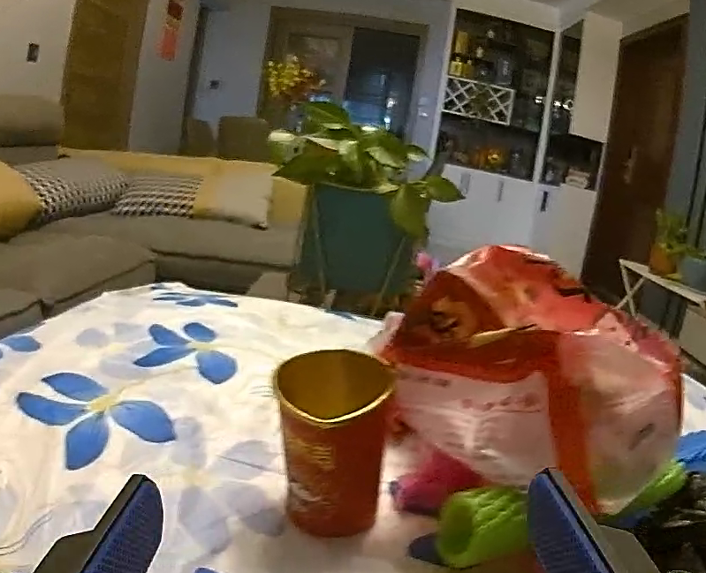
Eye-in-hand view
> Relative to the camera, is the spot at pixel 64,194 nearer than the potted plant located at 369,195? Write 1 for yes and 0 for no.
0
> What's the z-distance of the spot at pixel 279,564 from the camera? Answer in a sentence.
By my estimate, the spot at pixel 279,564 is 0.224 meters from the camera.
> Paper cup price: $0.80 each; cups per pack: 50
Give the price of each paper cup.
$0.80
> What's the distance to the red-and-white plastic bag located at 537,380 from the camera position? Answer in a sentence.
The estimated depth of the red-and-white plastic bag located at 537,380 from the camera is 0.214 meters.
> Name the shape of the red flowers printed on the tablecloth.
The large printed flowers are blue, not red.
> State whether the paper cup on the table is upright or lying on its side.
The cup is standing upright.
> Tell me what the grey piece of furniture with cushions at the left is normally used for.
Sitting and lounging
> The spot at pixel 599,124 and the spot located at 696,522: which is further from the camera? Answer in a sentence.
From the camera's viewpoint, the farther of the spot at pixel 599,124 and the spot located at 696,522 is the spot at pixel 599,124.
